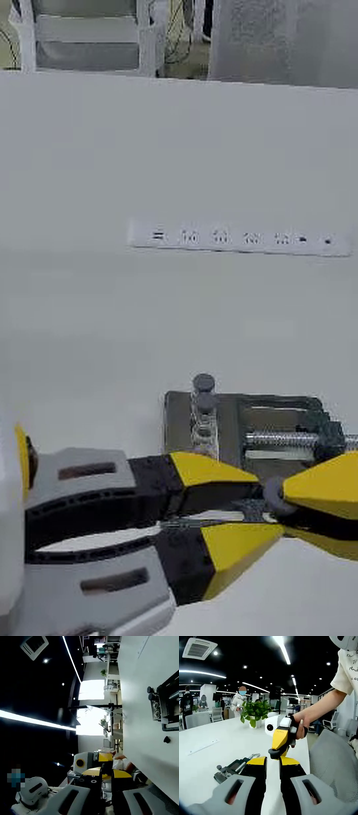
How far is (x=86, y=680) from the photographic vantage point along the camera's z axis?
4.87 m

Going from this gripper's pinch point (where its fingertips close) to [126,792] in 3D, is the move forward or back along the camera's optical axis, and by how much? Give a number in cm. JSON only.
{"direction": "back", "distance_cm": 7.8}

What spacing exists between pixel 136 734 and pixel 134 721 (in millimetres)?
84

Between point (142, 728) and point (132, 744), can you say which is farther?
point (132, 744)

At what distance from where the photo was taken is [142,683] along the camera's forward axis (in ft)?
0.87

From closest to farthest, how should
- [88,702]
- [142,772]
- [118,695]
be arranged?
[142,772] < [118,695] < [88,702]

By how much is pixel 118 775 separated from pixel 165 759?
0.18m

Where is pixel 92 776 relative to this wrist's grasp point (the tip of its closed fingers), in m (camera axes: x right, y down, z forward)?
(-0.026, -0.013, -0.044)

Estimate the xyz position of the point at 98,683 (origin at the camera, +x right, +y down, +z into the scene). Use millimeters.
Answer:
(470, -2834, 4724)

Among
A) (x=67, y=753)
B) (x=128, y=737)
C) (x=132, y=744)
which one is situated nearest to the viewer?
(x=132, y=744)

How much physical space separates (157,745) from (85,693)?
5.24m

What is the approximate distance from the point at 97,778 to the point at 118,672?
4213 mm

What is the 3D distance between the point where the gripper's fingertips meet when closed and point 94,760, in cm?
11.4

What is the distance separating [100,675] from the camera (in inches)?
183.76

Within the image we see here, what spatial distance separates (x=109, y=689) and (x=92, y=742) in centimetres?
336.9

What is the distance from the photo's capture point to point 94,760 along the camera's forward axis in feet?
0.74

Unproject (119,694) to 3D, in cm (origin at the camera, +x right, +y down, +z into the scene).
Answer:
(169.6, -187.7, 423.2)

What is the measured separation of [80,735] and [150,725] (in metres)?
4.71

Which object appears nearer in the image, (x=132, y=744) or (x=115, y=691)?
(x=132, y=744)

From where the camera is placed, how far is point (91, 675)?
479.7cm

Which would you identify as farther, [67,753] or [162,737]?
[67,753]

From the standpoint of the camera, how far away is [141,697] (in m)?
0.29

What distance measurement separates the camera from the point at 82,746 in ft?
15.78

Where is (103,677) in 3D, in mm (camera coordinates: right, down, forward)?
(796, -3313, 4613)

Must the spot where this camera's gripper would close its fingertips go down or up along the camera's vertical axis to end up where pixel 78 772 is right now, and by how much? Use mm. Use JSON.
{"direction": "down", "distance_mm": 72}

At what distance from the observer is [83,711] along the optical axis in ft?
15.60

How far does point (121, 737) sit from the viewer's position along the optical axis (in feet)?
8.37
